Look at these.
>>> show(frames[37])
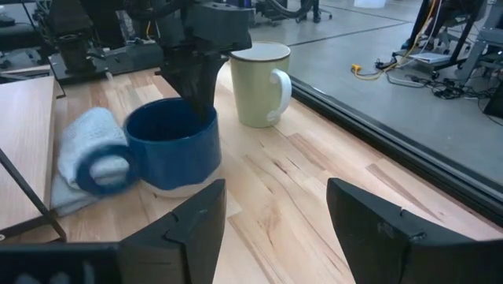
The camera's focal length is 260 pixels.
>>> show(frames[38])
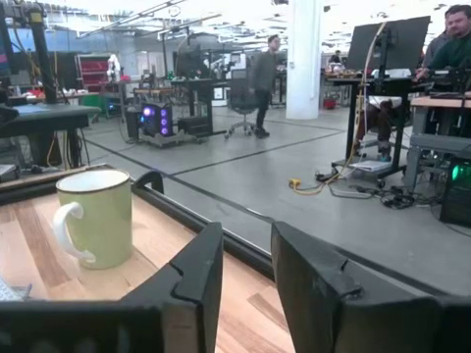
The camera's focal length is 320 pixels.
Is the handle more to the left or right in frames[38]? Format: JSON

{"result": "left"}

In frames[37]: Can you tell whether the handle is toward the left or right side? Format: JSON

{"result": "left"}

